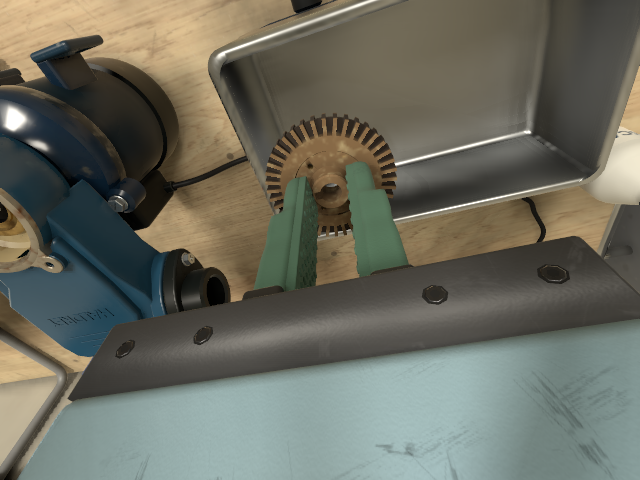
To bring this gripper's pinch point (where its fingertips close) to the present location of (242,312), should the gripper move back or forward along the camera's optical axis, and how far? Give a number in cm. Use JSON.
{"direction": "back", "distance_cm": 8.1}

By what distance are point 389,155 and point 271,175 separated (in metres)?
0.058

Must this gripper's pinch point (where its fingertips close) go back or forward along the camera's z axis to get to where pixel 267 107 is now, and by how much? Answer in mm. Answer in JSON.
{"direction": "forward", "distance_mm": 109}

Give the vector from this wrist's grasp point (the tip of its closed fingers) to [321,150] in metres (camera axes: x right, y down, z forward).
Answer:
(-0.005, -0.016, -0.009)

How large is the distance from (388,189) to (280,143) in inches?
2.34

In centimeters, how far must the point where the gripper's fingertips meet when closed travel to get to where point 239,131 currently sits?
8.7

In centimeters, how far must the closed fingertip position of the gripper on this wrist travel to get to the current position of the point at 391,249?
6.9

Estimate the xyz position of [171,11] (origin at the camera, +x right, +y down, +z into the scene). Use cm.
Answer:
(-14.1, -21.7, 28.6)

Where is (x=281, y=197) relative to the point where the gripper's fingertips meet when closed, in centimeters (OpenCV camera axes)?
(-2.6, 0.4, 0.7)

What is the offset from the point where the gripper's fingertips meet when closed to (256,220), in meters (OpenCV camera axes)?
(-0.098, -0.002, 0.288)

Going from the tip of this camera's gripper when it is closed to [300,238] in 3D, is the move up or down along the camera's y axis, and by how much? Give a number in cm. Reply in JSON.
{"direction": "down", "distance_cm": 2.6}

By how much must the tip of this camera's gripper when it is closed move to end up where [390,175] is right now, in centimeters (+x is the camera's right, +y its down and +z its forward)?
(3.0, -0.6, 0.1)

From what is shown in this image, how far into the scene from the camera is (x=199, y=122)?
0.351 metres

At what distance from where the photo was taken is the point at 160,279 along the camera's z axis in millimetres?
253

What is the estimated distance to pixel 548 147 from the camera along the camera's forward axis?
253 mm

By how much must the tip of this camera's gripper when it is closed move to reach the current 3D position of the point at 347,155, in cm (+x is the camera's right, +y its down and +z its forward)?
(0.8, -1.4, -0.7)

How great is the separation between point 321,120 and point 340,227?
0.199ft

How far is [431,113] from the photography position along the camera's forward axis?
26.8 centimetres

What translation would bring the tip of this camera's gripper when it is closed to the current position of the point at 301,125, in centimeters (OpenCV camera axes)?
(-1.4, -2.5, -1.6)

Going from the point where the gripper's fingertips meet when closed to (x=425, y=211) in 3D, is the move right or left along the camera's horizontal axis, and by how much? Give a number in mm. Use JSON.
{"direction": "right", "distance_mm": 77}
